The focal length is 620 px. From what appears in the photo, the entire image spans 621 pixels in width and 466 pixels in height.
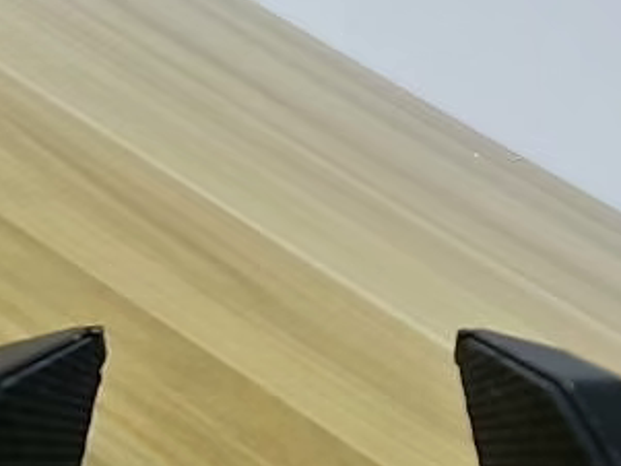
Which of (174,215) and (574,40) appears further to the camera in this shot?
(574,40)

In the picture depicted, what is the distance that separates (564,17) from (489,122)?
8.8cm

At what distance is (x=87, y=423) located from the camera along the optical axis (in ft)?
0.282

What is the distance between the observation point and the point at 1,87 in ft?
0.696

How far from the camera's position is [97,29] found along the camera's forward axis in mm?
307

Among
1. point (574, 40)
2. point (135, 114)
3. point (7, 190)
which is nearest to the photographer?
point (7, 190)

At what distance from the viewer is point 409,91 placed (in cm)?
52.5

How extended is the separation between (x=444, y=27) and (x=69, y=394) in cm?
46.1

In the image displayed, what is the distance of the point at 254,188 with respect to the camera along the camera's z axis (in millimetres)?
240

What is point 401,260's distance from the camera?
248mm

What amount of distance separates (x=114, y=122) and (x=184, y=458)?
0.148m

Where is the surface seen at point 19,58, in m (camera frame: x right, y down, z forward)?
(-0.111, -0.066, 0.236)

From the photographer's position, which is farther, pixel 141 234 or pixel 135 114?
pixel 135 114

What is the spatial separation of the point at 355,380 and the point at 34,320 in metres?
0.083

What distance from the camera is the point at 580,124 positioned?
0.485 metres

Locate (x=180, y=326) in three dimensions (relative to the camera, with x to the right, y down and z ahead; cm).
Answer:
(-3.2, 2.3, 15.1)

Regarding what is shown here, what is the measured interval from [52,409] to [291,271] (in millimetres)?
125

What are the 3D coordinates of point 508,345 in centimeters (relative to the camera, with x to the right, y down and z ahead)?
(2.6, 1.5, 8.5)

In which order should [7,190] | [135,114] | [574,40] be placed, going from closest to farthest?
[7,190]
[135,114]
[574,40]

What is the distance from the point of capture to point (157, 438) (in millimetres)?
120

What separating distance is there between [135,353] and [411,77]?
1.398 feet

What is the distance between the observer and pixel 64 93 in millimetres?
231
